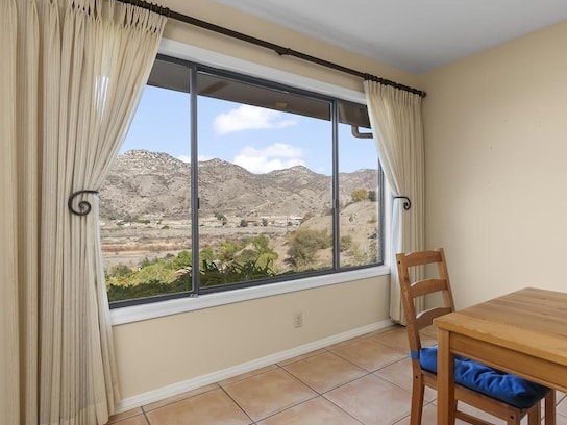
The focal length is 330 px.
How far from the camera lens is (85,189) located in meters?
1.81

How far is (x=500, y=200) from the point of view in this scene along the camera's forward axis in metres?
2.79

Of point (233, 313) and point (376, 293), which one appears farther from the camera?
point (376, 293)

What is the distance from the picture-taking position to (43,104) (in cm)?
172

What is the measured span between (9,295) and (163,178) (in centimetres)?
101

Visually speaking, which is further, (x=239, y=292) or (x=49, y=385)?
(x=239, y=292)

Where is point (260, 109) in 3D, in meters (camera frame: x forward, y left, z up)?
(2.68, 0.19, 0.84)

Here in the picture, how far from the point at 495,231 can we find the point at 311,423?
7.46 feet

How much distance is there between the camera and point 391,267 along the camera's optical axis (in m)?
3.25

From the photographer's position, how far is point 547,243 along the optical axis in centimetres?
251

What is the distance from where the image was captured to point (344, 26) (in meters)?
2.57

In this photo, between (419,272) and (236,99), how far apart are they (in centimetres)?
243

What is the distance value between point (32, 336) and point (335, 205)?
2.29 meters

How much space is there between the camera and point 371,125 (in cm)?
300

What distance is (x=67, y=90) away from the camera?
5.72 ft

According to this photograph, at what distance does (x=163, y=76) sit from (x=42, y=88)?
713 mm

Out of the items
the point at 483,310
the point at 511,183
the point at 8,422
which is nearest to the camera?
the point at 483,310

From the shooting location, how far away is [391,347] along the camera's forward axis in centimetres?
275

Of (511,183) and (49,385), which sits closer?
(49,385)

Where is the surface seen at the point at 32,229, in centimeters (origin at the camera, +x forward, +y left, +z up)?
(168, 124, -9)

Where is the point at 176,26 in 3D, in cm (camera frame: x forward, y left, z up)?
(212, 68, 119)

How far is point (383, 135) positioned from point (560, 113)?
135 centimetres

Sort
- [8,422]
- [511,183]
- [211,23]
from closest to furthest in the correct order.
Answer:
[8,422] < [211,23] < [511,183]
